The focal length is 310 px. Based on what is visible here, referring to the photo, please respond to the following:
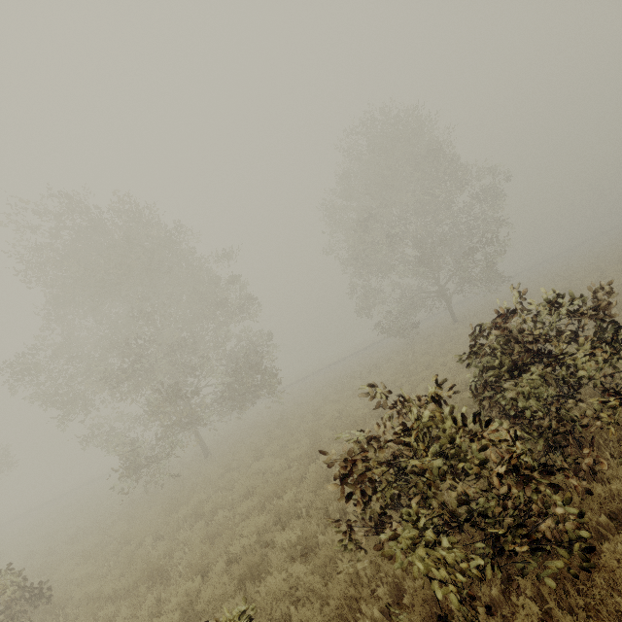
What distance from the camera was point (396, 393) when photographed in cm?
1427

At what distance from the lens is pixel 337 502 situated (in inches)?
297

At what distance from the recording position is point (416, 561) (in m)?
2.82

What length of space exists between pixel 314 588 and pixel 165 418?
1183 cm

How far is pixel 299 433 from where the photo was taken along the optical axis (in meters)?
16.3

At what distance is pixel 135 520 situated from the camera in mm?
13703

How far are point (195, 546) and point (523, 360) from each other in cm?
906

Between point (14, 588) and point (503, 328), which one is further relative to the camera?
point (14, 588)

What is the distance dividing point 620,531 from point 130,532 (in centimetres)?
1419

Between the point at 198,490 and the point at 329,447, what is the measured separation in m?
7.03

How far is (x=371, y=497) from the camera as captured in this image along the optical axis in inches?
148

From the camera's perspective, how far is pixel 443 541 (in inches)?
117

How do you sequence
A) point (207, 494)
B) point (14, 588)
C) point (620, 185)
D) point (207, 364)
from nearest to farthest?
point (14, 588) < point (207, 494) < point (207, 364) < point (620, 185)

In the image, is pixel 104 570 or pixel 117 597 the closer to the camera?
pixel 117 597

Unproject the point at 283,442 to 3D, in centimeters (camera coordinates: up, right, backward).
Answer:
(-638, -134, -1506)

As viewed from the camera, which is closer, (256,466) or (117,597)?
(117,597)

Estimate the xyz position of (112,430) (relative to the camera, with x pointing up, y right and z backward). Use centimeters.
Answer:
(-756, -1262, -1975)

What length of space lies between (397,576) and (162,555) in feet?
25.0

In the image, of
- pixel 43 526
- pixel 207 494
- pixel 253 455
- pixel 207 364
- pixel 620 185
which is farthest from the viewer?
pixel 620 185

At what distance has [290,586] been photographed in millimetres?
5348

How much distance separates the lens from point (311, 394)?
24.9 m

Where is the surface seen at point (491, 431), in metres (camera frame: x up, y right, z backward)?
(-1.43, 2.15, -3.72)
